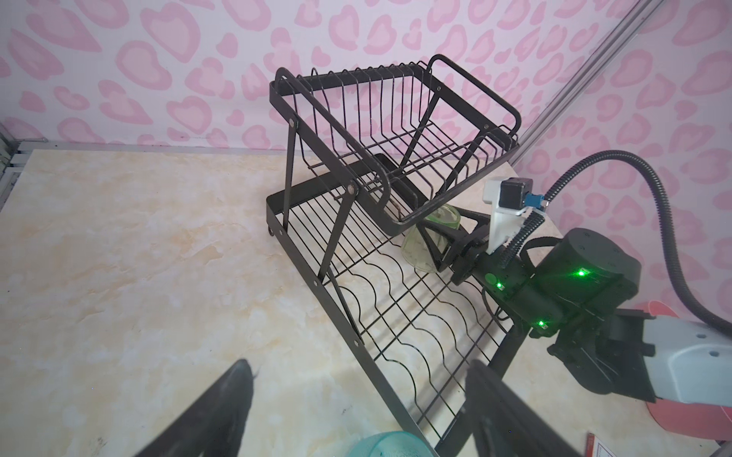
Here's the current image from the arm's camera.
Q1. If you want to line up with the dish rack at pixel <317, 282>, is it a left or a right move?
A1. left

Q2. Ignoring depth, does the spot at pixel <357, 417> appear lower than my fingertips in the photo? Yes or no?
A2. yes

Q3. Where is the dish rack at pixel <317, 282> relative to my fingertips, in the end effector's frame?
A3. left 0.060 metres, down 0.151 metres and forward 0.242 metres

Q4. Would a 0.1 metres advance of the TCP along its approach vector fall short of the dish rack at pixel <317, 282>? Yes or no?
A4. yes

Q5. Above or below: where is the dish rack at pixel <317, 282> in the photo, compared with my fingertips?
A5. above

